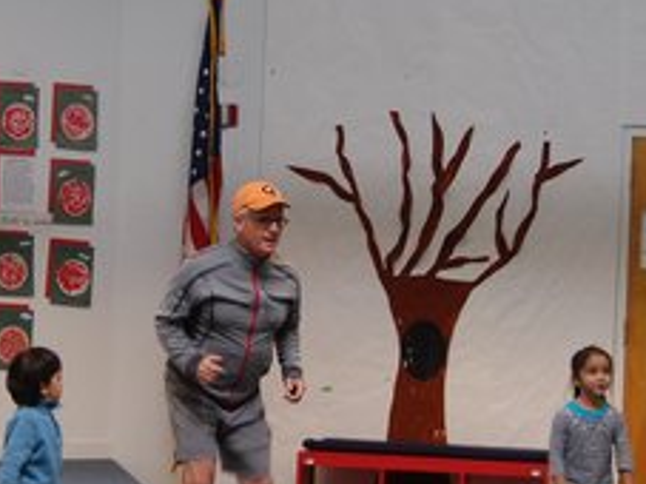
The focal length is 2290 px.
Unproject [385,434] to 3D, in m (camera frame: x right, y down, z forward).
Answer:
(0.30, 0.92, 11.04)

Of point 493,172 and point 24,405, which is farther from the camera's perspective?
point 493,172

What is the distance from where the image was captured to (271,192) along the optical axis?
27.9 ft

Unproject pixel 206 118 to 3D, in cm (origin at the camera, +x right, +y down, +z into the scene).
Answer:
(-56, -59, 1099)

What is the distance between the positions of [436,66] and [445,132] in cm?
32

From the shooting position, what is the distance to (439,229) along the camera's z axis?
1110 cm

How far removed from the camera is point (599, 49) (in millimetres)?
11003

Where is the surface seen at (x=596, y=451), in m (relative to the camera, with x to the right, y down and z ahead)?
(1.02, 0.78, 8.65)

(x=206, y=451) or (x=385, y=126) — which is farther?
(x=385, y=126)

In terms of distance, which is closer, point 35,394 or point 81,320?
point 35,394

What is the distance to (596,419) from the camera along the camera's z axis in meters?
8.68

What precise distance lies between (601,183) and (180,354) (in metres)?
3.35

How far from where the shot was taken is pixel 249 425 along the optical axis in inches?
336

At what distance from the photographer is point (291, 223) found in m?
11.1

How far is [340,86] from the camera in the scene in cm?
1110

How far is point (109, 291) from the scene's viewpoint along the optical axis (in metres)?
11.4

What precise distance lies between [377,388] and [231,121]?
1.48 m

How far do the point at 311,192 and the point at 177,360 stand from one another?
2.88 m

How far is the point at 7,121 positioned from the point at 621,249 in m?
3.03

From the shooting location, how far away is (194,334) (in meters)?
8.52

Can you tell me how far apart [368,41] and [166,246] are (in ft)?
4.68
